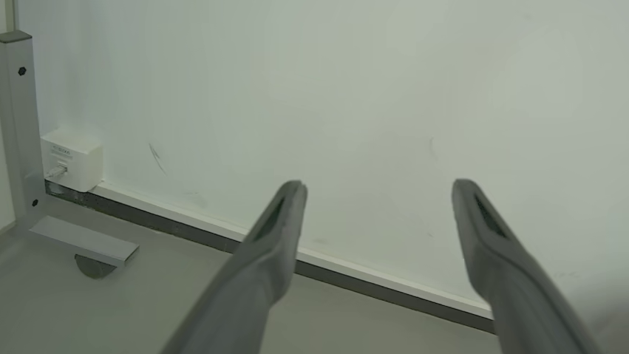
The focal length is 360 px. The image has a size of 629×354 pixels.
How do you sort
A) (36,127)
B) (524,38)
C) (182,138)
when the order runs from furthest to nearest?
(182,138), (36,127), (524,38)

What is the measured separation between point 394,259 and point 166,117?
19.91 inches

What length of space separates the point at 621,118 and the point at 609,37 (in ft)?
0.448

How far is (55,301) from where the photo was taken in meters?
0.632

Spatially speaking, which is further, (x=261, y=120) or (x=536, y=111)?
(x=261, y=120)

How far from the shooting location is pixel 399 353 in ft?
2.240

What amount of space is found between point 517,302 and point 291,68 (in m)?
0.562

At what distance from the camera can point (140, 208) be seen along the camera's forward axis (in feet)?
2.531

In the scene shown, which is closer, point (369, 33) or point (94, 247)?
point (369, 33)

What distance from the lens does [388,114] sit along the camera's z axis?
58.4 cm

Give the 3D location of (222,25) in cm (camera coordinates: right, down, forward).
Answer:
(-14.2, -23.6, 57.6)

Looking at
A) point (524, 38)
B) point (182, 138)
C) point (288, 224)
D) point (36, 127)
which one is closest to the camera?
point (288, 224)

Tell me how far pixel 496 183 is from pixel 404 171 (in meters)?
0.165

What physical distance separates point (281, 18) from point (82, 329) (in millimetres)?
566

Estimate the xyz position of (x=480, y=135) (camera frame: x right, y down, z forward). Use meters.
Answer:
(0.276, -0.069, 0.568)

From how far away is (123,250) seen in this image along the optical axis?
2.123 ft

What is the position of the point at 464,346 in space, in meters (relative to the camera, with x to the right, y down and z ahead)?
(0.314, 0.358, 0.727)

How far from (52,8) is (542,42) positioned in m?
0.778

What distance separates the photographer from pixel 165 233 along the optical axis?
2.620 feet

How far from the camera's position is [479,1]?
476 millimetres

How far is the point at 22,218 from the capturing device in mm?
629

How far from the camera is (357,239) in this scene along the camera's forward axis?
0.723 metres

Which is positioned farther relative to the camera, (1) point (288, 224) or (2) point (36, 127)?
(2) point (36, 127)
